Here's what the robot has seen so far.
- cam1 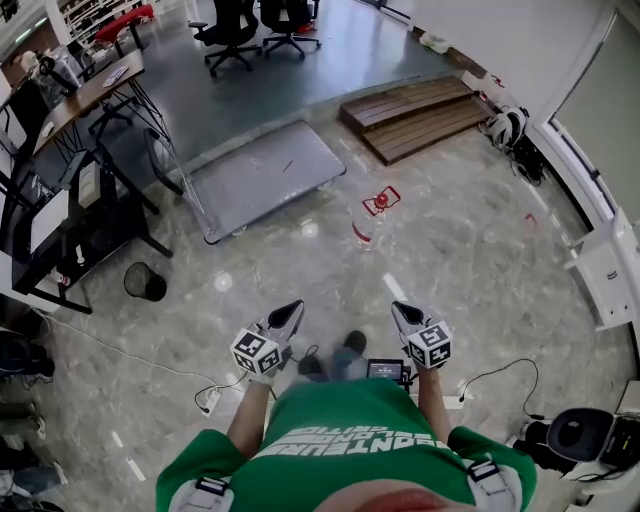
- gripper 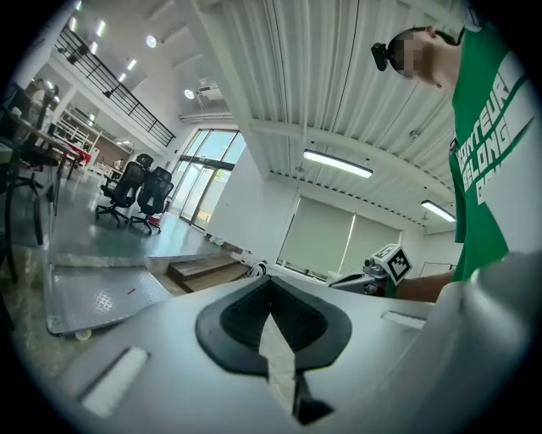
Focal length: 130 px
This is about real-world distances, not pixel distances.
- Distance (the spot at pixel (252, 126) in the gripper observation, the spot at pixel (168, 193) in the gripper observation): 1.86 m
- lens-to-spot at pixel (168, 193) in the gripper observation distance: 1.85 m
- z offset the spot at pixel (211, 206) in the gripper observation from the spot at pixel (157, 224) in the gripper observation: 1.90 m
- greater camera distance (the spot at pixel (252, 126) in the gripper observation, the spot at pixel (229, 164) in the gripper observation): the spot at pixel (229, 164) in the gripper observation
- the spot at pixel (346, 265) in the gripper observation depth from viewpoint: 3.16 m
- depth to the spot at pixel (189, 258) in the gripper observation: 1.87 m
